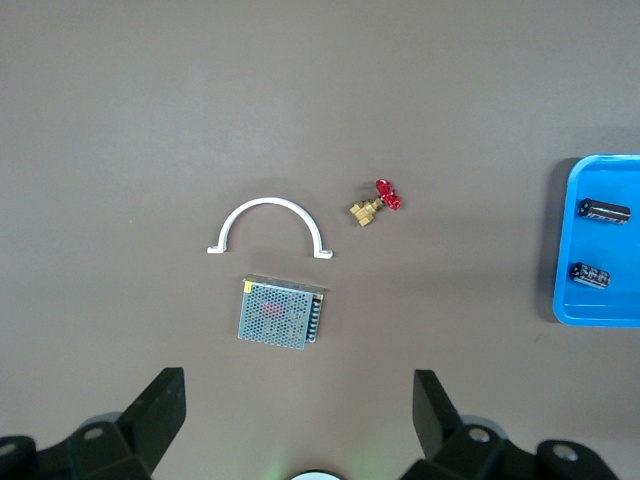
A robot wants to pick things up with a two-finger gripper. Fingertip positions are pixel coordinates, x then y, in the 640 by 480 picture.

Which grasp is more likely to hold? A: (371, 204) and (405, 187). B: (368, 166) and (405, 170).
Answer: A

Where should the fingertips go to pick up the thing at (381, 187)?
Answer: [[382, 167], [390, 220]]

